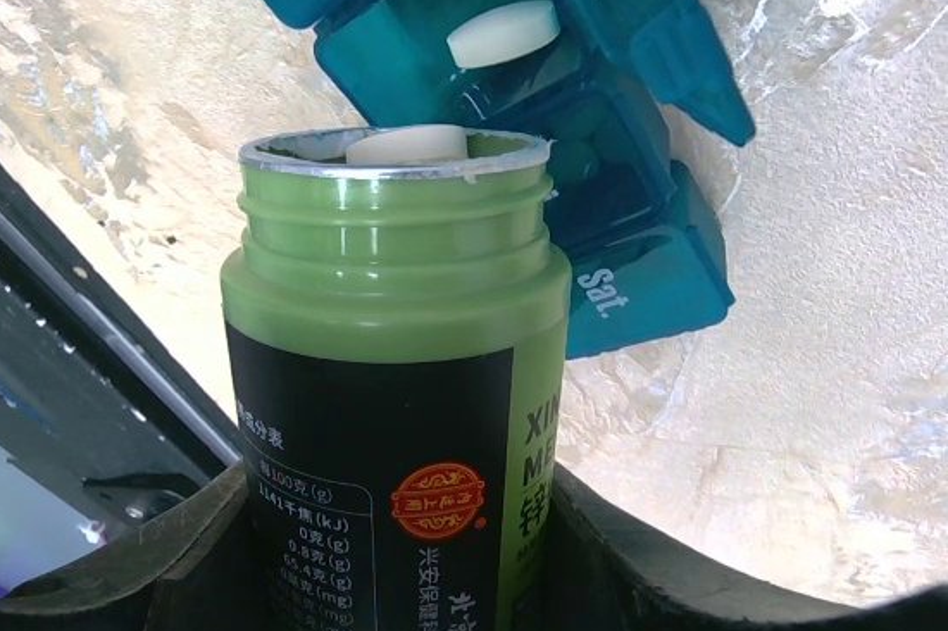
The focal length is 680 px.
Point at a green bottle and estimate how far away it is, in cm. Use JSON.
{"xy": [399, 295], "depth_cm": 7.7}
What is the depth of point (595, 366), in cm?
18.7
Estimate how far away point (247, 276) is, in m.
0.09
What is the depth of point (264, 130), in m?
0.15
